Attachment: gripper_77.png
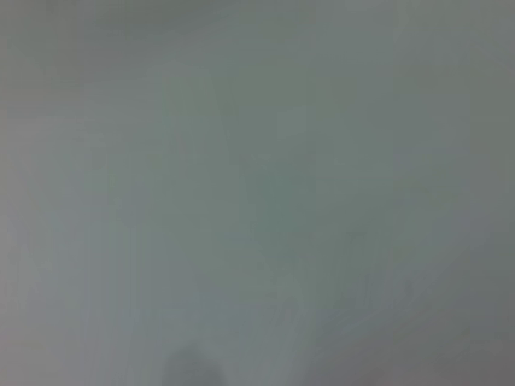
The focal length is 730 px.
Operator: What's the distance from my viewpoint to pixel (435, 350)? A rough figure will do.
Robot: Approximately 20 cm.
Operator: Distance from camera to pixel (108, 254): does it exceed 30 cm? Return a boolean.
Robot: false
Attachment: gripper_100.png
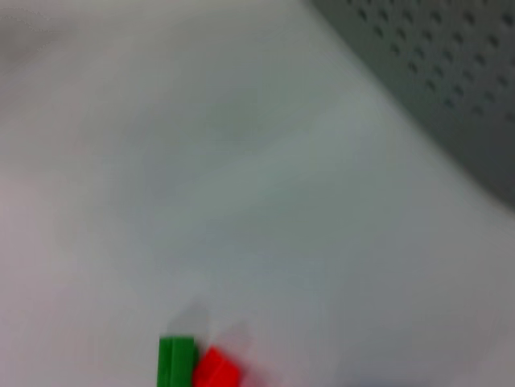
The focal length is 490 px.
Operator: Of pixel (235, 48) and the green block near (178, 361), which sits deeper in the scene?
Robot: Pixel (235, 48).
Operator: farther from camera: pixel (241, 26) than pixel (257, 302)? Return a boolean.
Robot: true
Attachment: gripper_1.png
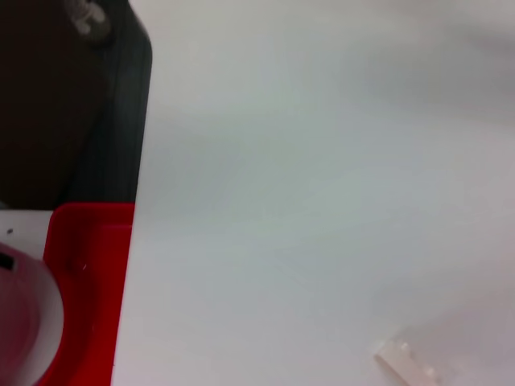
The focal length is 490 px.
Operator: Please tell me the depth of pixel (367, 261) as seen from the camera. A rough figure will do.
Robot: Close to 26 cm.
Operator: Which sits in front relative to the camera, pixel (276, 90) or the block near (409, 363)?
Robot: The closer one is the block near (409, 363).
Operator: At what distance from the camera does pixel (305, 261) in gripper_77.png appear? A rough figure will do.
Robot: Roughly 20 cm.
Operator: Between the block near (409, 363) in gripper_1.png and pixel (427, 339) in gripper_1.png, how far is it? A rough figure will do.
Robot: 2 cm or so.
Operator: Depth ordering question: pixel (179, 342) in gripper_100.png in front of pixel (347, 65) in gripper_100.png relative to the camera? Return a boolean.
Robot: true
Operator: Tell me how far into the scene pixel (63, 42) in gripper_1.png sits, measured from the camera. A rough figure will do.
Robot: Somewhere near 95 cm.
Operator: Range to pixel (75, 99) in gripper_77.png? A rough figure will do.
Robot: It's 22 cm away.
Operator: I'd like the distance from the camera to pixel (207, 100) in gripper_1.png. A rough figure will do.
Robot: Somewhere near 29 cm.
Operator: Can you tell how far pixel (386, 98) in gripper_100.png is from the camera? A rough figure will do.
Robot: 23 cm from the camera.
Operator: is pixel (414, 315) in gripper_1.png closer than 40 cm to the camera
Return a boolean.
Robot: true
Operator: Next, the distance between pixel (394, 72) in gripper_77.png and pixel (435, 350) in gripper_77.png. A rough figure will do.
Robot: Looks like 8 cm.
